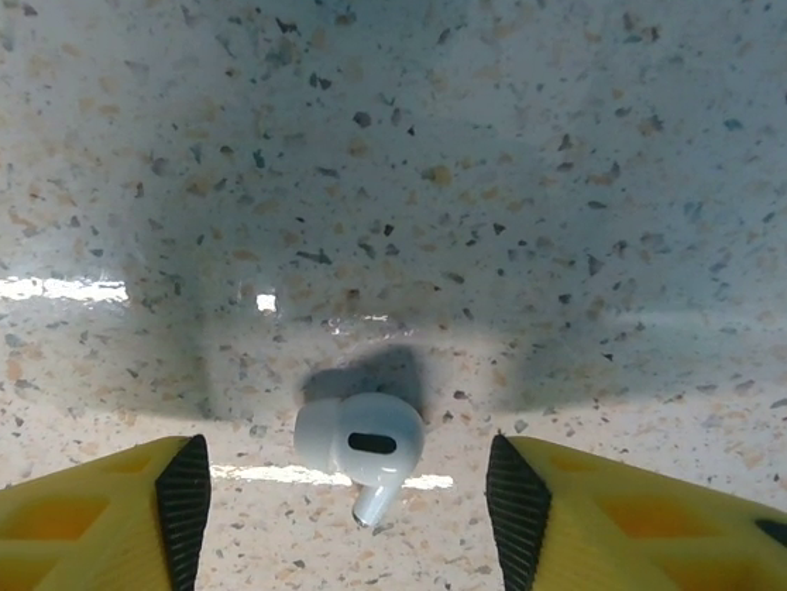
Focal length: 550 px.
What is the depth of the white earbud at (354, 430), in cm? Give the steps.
Actual size: about 1.9 cm
Opposite edges: (326, 399), (403, 484)
Apparent size = sqrt((403 - 326)^2 + (484 - 399)^2) = 115 px
Depth = focal length * actual size / apparent size = 550 * 1.9 / 115 = 9.1 cm
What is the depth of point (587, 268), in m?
0.088
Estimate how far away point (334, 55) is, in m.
0.074
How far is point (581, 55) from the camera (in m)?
0.074
